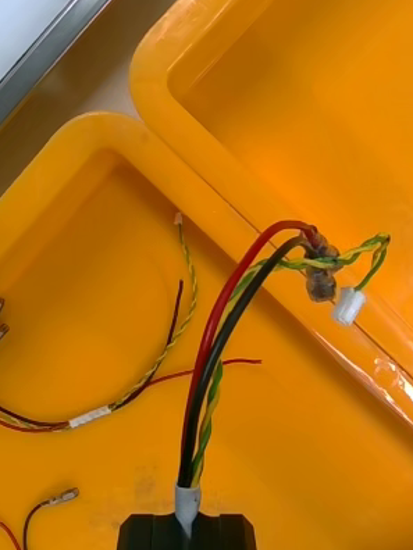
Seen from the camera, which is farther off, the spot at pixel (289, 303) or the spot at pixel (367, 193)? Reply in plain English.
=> That would be the spot at pixel (367, 193).
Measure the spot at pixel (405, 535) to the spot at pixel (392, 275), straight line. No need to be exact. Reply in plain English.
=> roughly 6 inches
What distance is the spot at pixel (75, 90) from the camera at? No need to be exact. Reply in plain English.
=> I'd estimate 11 inches.
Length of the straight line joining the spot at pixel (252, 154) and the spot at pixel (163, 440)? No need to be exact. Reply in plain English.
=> Roughly 7 inches in a straight line.
